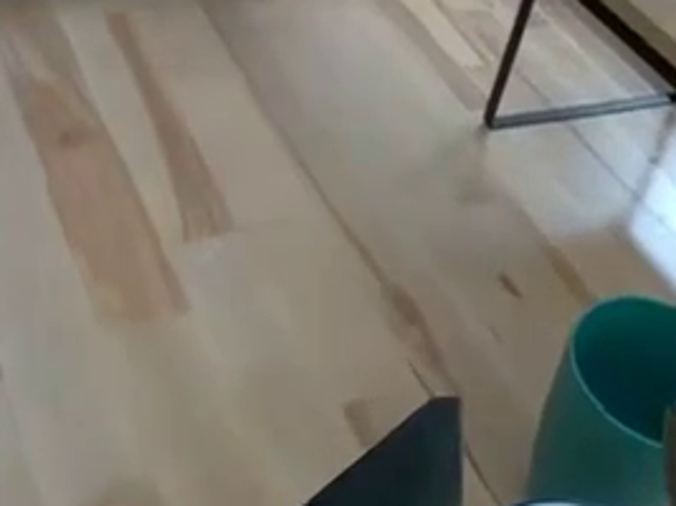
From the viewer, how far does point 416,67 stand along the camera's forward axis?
0.64 m

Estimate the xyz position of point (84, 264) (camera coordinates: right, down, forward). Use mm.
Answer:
(-124, 6, 452)

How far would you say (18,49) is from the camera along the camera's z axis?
576mm

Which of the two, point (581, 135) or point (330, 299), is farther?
point (581, 135)

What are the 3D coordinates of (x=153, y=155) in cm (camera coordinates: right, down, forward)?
(-10.4, -5.7, 52.1)

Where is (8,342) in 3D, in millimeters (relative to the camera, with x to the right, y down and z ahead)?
(-146, 42, 412)

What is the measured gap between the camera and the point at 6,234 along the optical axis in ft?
1.51

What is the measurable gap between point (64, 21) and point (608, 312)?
0.44 metres

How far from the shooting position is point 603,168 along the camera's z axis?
0.58 meters

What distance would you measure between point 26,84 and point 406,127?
0.770 ft

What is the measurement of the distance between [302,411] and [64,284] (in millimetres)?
136

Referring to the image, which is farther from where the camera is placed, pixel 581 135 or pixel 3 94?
pixel 581 135

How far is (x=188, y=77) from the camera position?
581mm

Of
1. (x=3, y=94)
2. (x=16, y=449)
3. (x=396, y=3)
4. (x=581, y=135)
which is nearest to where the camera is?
(x=16, y=449)

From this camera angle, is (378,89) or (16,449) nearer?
(16,449)

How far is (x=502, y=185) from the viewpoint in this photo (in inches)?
21.52

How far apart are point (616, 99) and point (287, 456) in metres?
0.42

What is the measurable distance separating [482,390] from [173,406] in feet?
0.49

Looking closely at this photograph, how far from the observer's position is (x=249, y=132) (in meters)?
0.55

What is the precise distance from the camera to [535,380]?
1.409ft

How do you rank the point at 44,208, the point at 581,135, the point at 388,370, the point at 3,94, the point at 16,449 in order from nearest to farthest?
the point at 16,449 < the point at 388,370 < the point at 44,208 < the point at 3,94 < the point at 581,135

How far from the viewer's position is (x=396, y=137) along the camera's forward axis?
0.57m

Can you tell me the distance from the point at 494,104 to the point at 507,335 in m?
0.20
